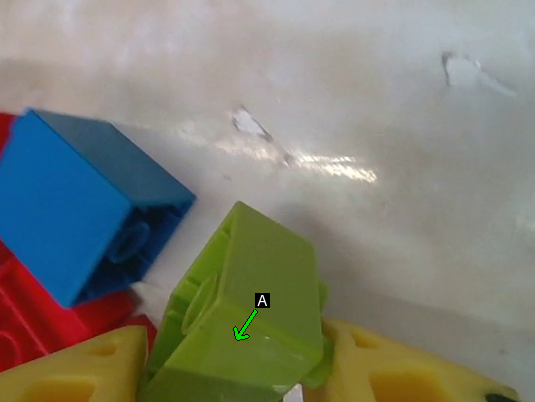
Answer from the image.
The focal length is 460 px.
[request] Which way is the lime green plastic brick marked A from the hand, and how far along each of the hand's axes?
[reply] right by 0.2 cm, up by 1.5 cm, back by 1.2 cm
